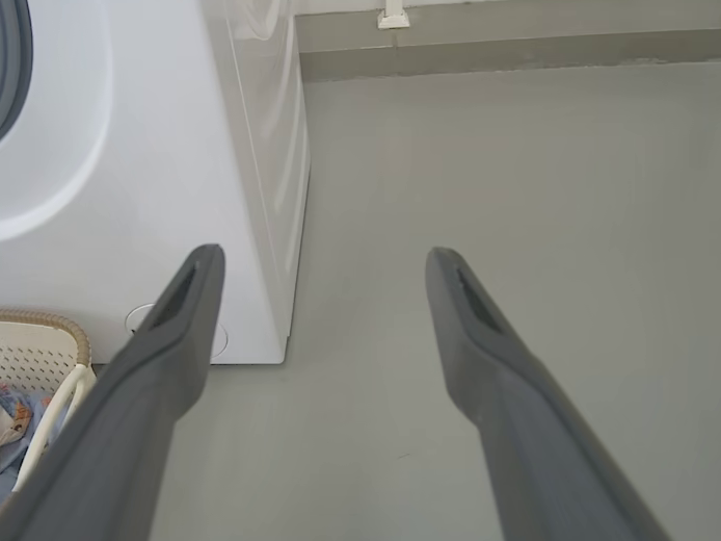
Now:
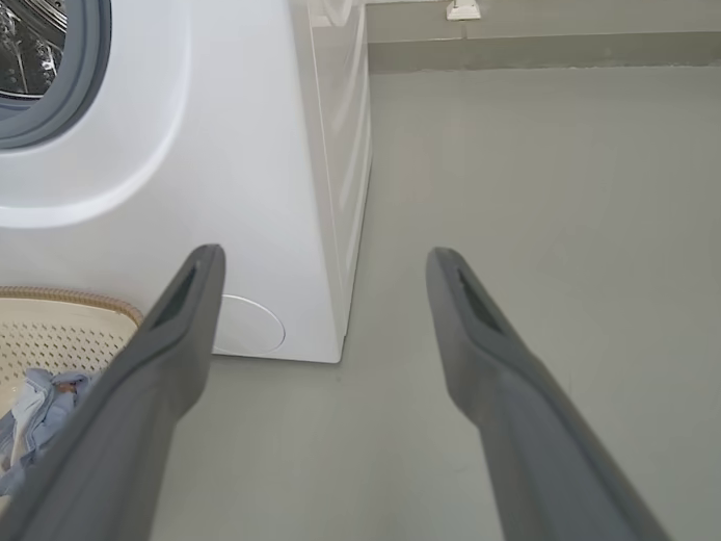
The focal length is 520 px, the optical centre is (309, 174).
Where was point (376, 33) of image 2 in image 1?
[308, 43]
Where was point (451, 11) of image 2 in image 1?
[381, 21]
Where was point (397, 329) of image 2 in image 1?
[337, 327]
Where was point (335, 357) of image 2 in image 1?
[278, 358]
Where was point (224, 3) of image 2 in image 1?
[142, 17]
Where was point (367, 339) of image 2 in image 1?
[308, 339]
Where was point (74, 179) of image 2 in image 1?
[2, 196]
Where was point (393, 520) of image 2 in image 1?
[336, 510]
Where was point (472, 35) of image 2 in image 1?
[402, 43]
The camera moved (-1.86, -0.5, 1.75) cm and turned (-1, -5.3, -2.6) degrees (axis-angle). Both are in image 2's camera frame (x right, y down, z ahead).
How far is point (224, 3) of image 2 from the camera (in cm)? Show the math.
In image 1: (142, 17)
Lens distortion: small
Corrected for the turn = (142, 17) rotated by (1, 5.3, 2.6) degrees = (200, 5)
Parallax in x = 200 - 224 = -24 px
Pixels from centre = 200 - 309 = -109 px
Depth = (focal length * move right - pixels from centre * move ahead) / parallax = (520 * (-1.86) - (-109) * 1.75) / (-24) = (-967.2 - (-190.75)) / (-24) = -776.45 / (-24) = 32.4 cm
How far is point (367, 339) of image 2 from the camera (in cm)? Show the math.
In image 1: (308, 339)
Lens distortion: small
Corrected for the turn = (308, 339) rotated by (1, 5.3, 2.6) degrees = (349, 330)
Parallax in x = 349 - 367 = -18 px
Pixels from centre = 349 - 309 = 40 px
Depth = (focal length * move right - pixels from centre * move ahead) / parallax = (520 * (-1.86) - 40 * 1.75) / (-18) = (-967.2 - 70) / (-18) = -1037.2 / (-18) = 57.6 cm
